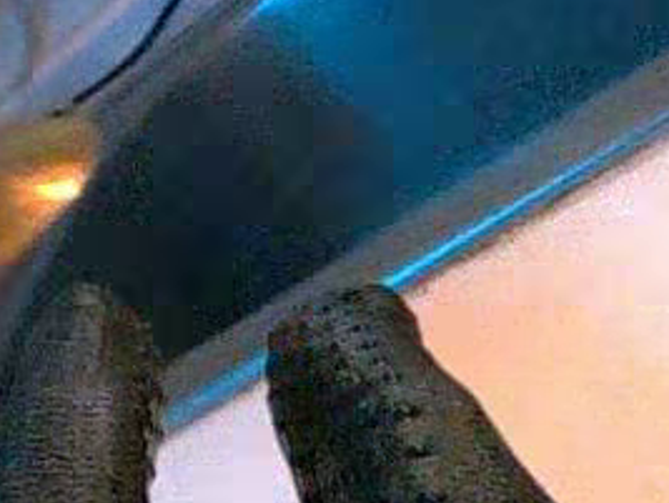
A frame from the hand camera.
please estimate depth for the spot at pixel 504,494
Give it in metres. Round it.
Its depth is about 0.07 metres.
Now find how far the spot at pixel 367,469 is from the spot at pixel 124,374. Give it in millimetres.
Around 23 millimetres.
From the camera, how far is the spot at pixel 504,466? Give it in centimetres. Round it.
Somewhere near 8 centimetres.
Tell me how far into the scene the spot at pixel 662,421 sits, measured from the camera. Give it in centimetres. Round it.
The spot at pixel 662,421 sits about 11 centimetres away.
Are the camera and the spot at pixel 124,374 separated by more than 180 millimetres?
No
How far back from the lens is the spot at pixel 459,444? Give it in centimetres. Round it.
It's 8 centimetres away.
